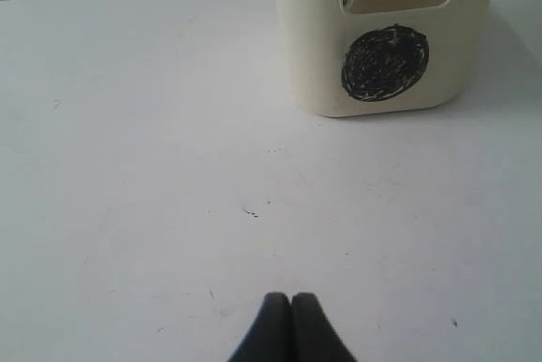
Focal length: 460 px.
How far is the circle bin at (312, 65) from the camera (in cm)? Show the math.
Real size ≈ 14.8 cm
Edges: (287, 58), (472, 58)
Apparent size = 472 − 287 = 185 px
Distance from the camera = focal length × real size / apparent size = 460 × 14.8 / 185 = 36.8 cm
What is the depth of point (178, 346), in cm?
25.0
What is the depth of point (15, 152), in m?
0.396
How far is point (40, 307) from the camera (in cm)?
27.6
